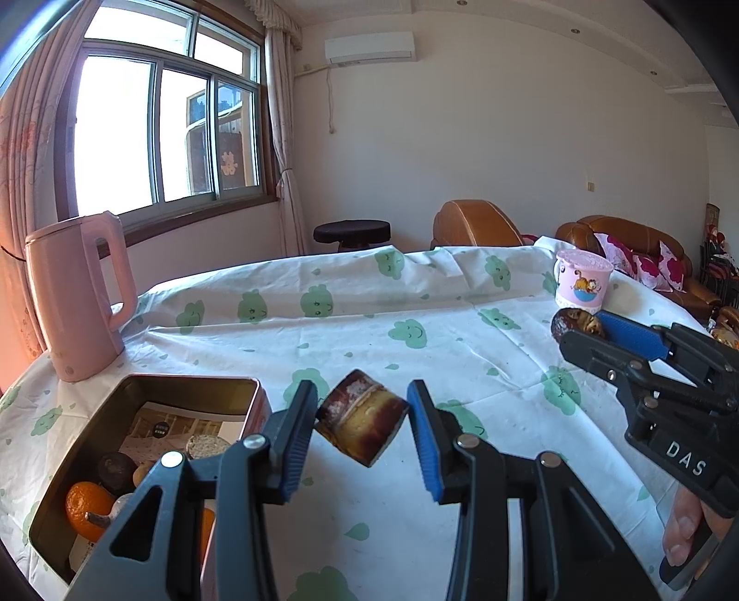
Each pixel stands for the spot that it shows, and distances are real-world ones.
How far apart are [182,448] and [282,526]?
10.9 cm

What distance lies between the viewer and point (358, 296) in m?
0.380

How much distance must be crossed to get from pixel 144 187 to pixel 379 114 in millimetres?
1909

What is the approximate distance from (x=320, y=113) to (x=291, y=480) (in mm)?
2700

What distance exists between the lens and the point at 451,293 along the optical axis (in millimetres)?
388

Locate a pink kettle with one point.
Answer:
(76,296)

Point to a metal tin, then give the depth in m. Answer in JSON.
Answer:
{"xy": [194, 383], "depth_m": 0.194}

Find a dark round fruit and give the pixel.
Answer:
[115, 471]

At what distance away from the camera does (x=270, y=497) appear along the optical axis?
63 millimetres

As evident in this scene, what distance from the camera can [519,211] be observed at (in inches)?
83.15

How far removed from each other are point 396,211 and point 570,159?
1.782 metres

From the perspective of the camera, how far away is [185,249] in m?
1.229

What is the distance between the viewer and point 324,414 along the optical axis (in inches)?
4.00

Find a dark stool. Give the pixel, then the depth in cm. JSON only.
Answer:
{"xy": [352, 233], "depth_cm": 195.5}

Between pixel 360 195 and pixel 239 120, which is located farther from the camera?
pixel 360 195

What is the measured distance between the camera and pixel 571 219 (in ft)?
6.579

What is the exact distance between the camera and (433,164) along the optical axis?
82.33 inches

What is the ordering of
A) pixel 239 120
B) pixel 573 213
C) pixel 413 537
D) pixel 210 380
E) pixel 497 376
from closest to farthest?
pixel 413 537
pixel 210 380
pixel 497 376
pixel 239 120
pixel 573 213

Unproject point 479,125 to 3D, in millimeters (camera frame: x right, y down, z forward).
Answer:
(1005, -1621, 1845)

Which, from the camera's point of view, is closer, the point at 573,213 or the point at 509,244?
the point at 509,244

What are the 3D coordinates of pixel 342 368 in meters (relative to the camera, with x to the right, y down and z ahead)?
(-0.018, 0.050, 0.271)

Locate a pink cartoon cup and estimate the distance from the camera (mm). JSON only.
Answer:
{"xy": [583, 282], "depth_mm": 315}
